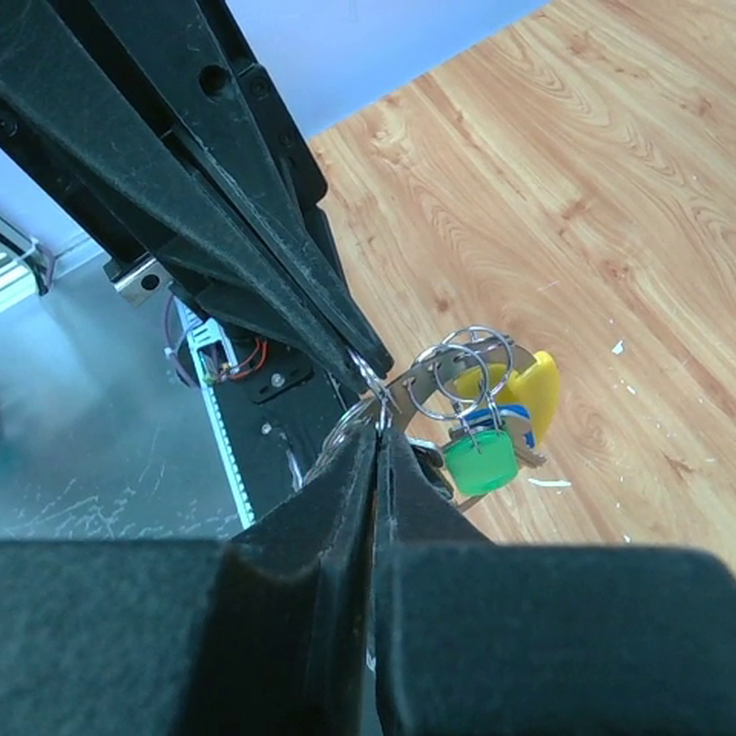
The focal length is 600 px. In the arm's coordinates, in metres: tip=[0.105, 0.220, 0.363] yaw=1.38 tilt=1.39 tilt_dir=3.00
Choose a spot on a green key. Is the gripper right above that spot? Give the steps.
Green key: at (482, 463)
Spot straight below the gripper: (520, 616)
Error right in the picture ≈ 0.021 m, ignoring height (the point only appears left of the landing spot because of the viewpoint)
Error up in the picture ≈ 0.006 m
Picture right, in the arm's axes = (cos(yaw), sin(yaw)) = (cos(1.38), sin(1.38)) = (0.190, 0.982)
Picture up, in the arm's axes = (-sin(yaw), cos(yaw)) = (-0.982, 0.190)
Move = error right × picture right + error up × picture up = 0.021 × (0.190, 0.982) + 0.006 × (-0.982, 0.190) = (-0.002, 0.022) m
Target = tip + move = (0.105, 0.220) + (-0.002, 0.022) = (0.103, 0.242) m
Distance to move = √((-0.002)² + 0.022²) = 0.022 m
Lined up (within 0.02 m)? 0.022 ≥ 0.02, so no
